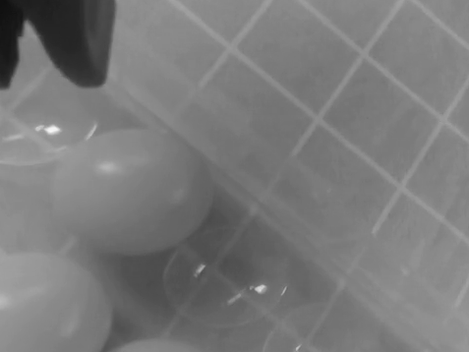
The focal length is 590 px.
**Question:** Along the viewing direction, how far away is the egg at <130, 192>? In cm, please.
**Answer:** roughly 19.4 centimeters

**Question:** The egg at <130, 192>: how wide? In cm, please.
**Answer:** roughly 5.2 centimeters

